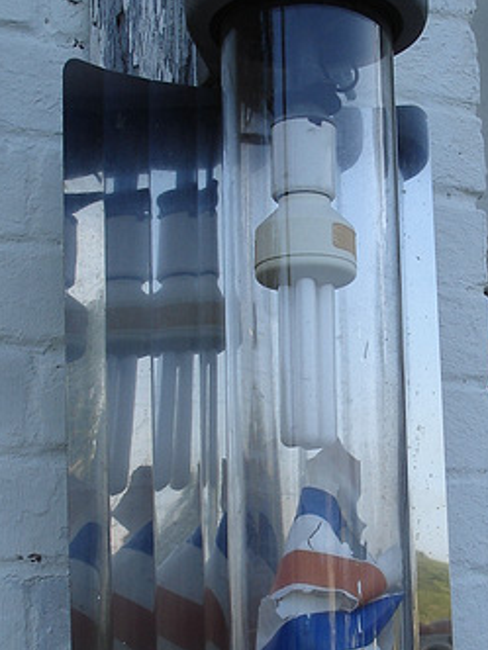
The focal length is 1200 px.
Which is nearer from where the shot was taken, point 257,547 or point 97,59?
point 257,547

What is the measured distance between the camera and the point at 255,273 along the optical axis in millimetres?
949

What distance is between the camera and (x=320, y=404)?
35.5 inches

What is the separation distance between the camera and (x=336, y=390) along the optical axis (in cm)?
91

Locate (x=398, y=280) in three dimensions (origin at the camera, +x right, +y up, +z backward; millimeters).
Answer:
(128, 36, -992)

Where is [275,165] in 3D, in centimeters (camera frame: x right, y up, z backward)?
(3, 13, -96)

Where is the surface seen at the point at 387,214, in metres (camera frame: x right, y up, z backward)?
(0.12, 0.09, -0.99)

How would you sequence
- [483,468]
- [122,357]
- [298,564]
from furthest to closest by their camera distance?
[483,468], [122,357], [298,564]

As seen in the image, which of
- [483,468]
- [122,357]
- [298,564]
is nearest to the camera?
[298,564]

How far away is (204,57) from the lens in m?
1.08

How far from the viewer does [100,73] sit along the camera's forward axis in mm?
1086

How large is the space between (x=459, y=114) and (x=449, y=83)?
0.04 meters

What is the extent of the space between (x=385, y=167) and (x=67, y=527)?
415 mm

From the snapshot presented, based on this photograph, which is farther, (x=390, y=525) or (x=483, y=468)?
(x=483, y=468)

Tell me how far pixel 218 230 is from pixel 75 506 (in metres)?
0.27

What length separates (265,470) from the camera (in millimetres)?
905

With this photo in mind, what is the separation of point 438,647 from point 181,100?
55cm

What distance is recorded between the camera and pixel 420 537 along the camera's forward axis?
3.61ft

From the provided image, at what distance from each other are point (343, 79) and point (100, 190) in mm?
236

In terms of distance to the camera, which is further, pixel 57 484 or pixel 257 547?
pixel 57 484

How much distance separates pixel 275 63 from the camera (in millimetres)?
983

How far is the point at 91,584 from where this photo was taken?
3.26ft

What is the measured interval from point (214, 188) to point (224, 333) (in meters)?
0.14
